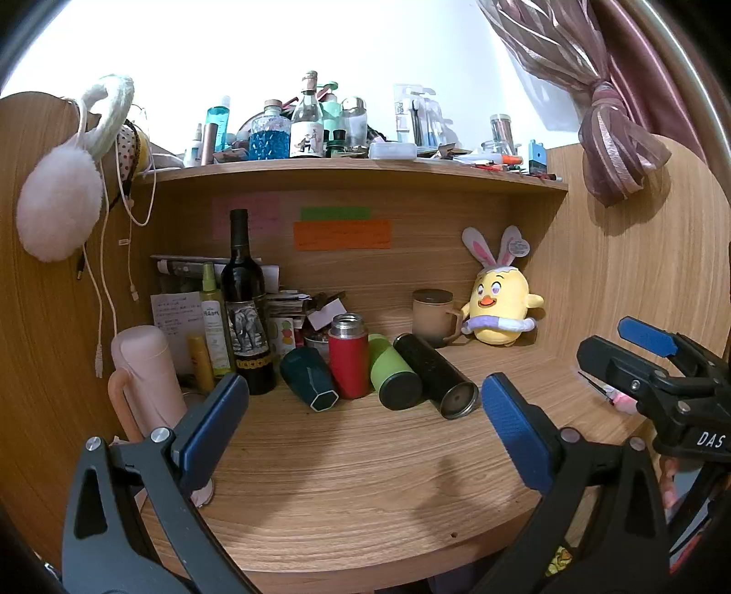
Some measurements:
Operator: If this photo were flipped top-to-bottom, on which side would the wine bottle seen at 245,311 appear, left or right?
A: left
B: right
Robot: A
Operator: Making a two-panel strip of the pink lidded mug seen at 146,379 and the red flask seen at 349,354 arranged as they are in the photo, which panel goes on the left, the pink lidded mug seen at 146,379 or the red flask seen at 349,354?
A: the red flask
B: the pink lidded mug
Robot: B
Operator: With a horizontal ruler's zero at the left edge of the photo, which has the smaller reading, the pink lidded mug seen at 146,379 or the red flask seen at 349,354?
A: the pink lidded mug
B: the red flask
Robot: A
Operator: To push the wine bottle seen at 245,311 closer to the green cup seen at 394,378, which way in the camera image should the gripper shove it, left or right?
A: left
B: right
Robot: B
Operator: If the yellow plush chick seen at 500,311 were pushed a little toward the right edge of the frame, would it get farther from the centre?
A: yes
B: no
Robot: A
